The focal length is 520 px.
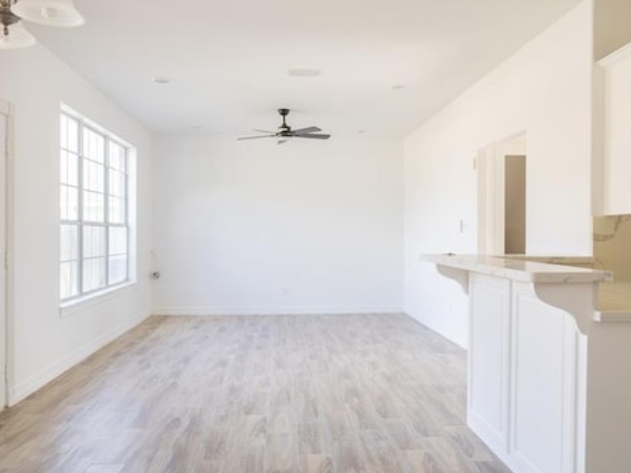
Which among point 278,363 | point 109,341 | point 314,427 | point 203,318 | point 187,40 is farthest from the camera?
point 203,318

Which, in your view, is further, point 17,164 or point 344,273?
point 344,273

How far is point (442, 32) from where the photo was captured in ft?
12.6

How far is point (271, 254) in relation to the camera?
8.17 metres

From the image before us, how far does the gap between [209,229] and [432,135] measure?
12.0 feet

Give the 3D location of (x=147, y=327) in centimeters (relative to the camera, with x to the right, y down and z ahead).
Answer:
(-221, 121, 693)

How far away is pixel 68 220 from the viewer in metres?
5.20

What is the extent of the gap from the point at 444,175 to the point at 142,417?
14.3 ft

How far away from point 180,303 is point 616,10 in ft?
22.2

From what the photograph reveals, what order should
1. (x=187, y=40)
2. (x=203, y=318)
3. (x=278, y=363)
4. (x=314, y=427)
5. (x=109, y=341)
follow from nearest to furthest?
1. (x=314, y=427)
2. (x=187, y=40)
3. (x=278, y=363)
4. (x=109, y=341)
5. (x=203, y=318)

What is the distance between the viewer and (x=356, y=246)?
8.26 metres

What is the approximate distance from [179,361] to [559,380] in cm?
380

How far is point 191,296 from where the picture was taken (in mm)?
8089

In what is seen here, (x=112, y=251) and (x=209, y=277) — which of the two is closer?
(x=112, y=251)

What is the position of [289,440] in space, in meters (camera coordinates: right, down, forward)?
(-0.15, 1.23, 3.14)

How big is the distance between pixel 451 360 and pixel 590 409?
10.2 feet

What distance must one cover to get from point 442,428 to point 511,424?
2.27 ft

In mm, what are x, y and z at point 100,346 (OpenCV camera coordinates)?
(-2316, 1189, 5666)

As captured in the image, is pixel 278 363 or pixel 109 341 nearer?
pixel 278 363

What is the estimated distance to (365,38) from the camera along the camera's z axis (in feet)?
13.2

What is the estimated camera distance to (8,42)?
212cm

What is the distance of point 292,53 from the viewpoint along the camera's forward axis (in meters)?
4.37

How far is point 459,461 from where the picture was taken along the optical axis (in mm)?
2817
